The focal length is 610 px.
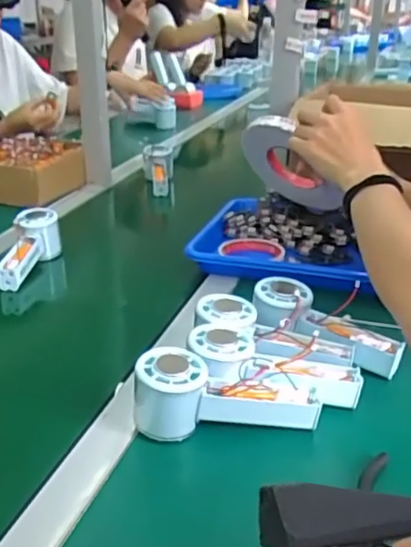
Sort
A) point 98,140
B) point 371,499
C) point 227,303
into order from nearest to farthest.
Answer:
point 371,499 < point 227,303 < point 98,140

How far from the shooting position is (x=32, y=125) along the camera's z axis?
4.309ft

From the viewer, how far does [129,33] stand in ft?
6.342

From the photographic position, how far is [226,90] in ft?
7.077

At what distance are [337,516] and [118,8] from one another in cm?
184.7

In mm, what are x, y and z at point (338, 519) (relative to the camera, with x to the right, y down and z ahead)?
(55, 102, 250)

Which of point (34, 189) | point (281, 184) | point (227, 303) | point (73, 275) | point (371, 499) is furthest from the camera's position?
point (73, 275)

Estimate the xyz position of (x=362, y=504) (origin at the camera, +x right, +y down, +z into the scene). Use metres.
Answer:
(0.067, 0.099, 0.258)

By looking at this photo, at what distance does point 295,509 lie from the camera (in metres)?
0.249

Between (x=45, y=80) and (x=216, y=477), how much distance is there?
137.7 centimetres

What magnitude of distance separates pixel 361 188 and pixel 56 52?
1.584 meters

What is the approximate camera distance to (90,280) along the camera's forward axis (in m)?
1.627

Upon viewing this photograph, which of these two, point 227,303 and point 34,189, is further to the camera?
point 34,189

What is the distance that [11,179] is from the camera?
40.36 inches

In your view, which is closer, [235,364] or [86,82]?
[235,364]

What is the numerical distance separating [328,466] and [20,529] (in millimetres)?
249

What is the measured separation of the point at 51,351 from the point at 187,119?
2.519ft

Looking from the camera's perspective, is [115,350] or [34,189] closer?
[34,189]

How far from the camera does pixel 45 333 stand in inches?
65.36

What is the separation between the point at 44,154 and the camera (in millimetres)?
1081

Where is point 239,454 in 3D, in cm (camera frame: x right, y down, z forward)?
(2.8, 15.1, 49.8)

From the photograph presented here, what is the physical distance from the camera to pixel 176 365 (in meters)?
0.486

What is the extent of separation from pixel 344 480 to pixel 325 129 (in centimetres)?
36.2
